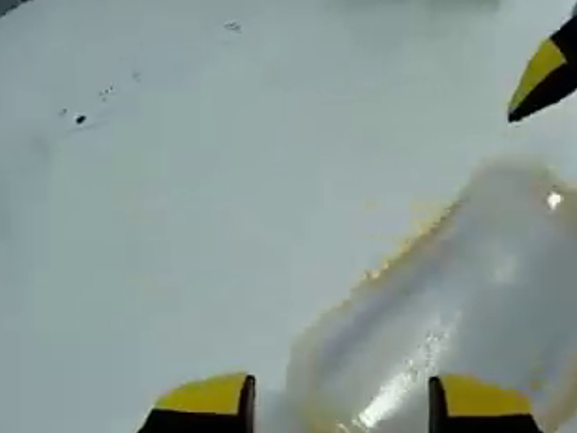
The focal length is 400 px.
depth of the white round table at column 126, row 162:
32.7 centimeters
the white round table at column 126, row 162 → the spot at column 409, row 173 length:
23.8 centimeters
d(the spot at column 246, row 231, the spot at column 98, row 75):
30.2 centimeters
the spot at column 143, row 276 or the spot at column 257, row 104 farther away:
the spot at column 257, row 104
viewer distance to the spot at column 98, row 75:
41.7 centimeters
